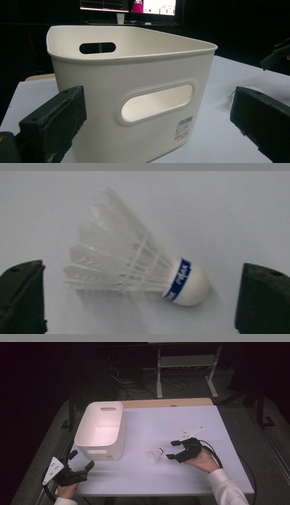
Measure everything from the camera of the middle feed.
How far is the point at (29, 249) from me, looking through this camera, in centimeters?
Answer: The depth is 21.7 cm.
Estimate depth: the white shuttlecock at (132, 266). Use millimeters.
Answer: That's 167 mm.
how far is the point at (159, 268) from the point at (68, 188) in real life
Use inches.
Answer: roughly 4.8 in
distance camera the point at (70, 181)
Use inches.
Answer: 10.1 in or so.
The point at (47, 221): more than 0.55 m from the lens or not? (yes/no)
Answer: no
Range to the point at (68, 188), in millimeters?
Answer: Estimated at 253 mm.
